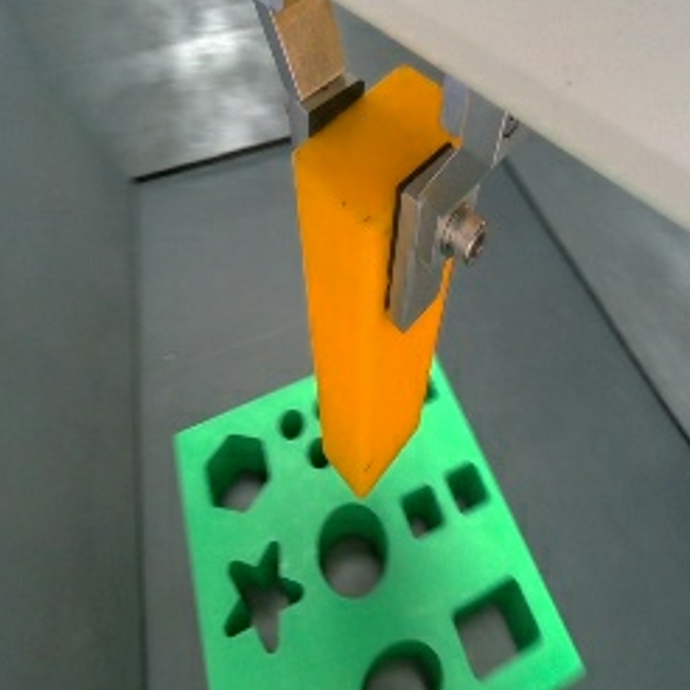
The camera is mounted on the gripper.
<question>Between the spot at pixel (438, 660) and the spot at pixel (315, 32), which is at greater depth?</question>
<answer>spot at pixel (438, 660)</answer>
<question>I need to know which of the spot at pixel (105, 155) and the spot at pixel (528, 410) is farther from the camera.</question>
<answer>spot at pixel (105, 155)</answer>
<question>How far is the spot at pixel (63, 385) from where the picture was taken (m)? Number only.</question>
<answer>0.374</answer>
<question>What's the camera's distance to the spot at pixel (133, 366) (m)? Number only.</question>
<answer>0.446</answer>
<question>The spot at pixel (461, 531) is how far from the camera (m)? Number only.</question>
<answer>0.325</answer>
